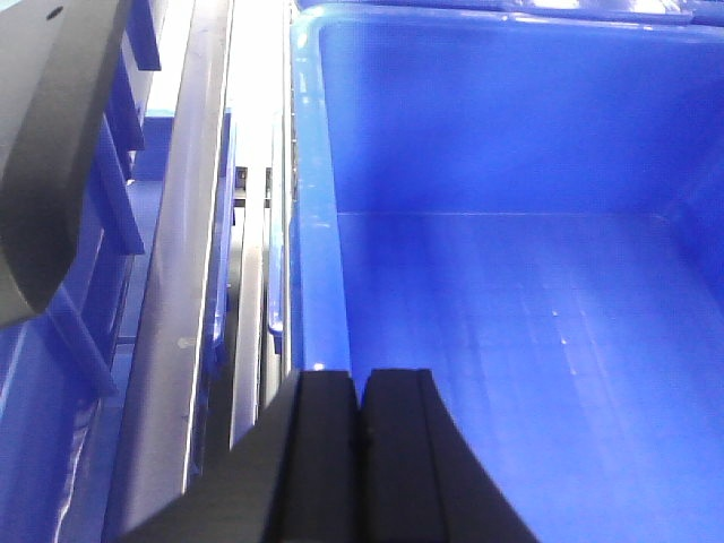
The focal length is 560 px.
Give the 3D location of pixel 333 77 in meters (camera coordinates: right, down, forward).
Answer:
(-0.010, -0.100, 0.334)

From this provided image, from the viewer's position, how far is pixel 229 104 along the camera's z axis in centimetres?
43.9

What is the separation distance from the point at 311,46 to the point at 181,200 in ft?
0.462

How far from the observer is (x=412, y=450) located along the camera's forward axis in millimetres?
89

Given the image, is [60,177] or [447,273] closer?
[60,177]

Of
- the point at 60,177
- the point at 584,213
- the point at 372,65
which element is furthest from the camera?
the point at 584,213

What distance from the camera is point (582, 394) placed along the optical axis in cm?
36.4

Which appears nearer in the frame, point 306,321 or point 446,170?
point 306,321

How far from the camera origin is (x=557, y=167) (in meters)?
0.422

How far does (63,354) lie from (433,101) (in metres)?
0.257

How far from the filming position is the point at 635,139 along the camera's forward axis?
408 millimetres

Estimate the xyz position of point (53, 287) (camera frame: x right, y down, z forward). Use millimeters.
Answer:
(-91, 13, 173)

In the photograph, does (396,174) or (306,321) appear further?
(396,174)

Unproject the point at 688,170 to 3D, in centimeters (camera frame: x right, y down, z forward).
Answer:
(25.9, -5.7, 43.1)

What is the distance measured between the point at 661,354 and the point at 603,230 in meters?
0.111

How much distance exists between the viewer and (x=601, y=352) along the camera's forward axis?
0.388m

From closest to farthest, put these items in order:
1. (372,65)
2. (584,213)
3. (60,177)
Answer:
(60,177) < (372,65) < (584,213)

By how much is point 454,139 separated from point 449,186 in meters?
0.046

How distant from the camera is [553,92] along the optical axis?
0.367m

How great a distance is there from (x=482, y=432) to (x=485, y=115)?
0.204m

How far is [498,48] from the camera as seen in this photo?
0.340 meters

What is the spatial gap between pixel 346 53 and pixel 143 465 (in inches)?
9.59

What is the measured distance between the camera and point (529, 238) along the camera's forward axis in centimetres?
44.5
